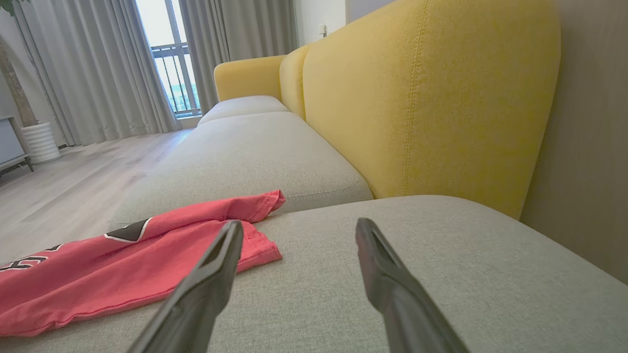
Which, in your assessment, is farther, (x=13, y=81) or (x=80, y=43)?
(x=80, y=43)

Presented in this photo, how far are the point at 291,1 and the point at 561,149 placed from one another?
3.37m

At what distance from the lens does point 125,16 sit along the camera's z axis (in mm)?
2971

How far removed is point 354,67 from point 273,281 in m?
0.58

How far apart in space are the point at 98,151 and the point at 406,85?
331.0 cm

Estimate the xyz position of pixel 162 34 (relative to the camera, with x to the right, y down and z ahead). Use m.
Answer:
(-1.744, -1.632, 3.243)

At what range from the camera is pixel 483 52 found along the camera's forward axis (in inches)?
18.73

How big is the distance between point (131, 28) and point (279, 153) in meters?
3.34

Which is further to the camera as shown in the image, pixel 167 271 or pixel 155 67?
pixel 155 67

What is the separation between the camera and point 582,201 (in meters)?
0.52

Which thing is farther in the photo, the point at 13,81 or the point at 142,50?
the point at 142,50

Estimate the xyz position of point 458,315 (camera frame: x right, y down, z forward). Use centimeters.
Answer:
(11.1, 10.8, 21.0)

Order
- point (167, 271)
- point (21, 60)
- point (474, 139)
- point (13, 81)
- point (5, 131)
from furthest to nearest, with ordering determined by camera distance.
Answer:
1. point (21, 60)
2. point (13, 81)
3. point (5, 131)
4. point (474, 139)
5. point (167, 271)

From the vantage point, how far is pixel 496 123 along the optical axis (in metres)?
0.52

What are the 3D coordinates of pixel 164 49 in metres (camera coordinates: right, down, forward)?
(-1.733, -1.475, 3.265)

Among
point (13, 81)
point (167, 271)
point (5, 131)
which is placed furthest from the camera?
point (13, 81)

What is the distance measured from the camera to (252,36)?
10.734ft

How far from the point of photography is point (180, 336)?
5.9cm

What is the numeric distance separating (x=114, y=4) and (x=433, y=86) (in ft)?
12.25

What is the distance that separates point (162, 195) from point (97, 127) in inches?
140.08

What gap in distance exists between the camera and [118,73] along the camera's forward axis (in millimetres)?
3117

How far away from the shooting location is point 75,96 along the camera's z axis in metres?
3.05

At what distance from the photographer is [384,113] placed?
0.56 m
